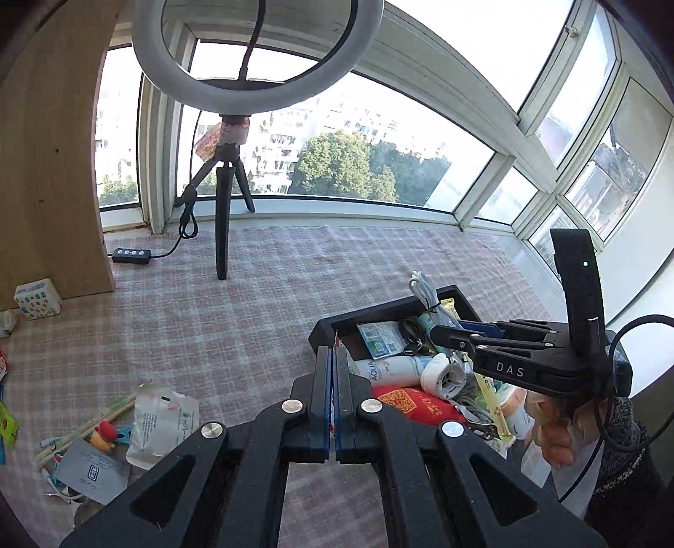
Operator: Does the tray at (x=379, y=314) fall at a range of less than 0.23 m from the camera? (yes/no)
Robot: no
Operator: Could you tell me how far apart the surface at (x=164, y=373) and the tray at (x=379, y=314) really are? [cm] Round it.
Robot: 30 cm
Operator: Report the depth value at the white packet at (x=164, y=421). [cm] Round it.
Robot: 19 cm
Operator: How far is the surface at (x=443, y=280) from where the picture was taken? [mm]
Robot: 560 mm
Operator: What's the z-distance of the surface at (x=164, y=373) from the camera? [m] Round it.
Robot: 0.24 m
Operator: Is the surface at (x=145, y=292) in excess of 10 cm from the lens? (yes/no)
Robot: yes
